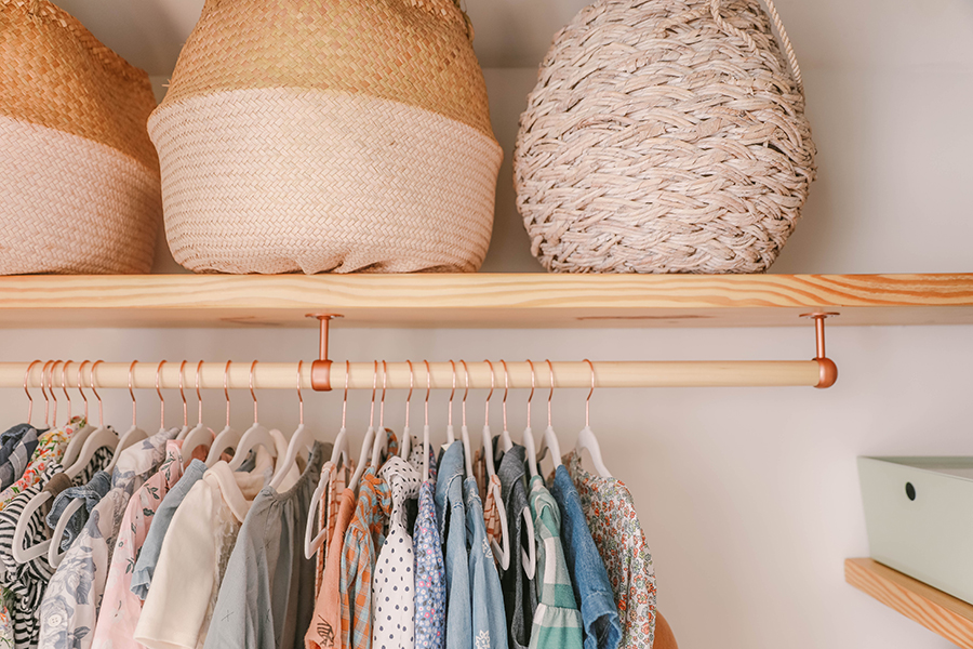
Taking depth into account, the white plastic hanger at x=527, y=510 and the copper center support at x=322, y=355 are 30.9 centimetres apart.
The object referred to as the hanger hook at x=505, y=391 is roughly 8.2 centimetres long.
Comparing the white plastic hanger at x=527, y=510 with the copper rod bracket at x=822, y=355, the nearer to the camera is the white plastic hanger.
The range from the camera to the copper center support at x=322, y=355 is 86.9 centimetres.
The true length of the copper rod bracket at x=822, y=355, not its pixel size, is 9.3 centimetres.
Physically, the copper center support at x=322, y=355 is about 9.0 centimetres in length.
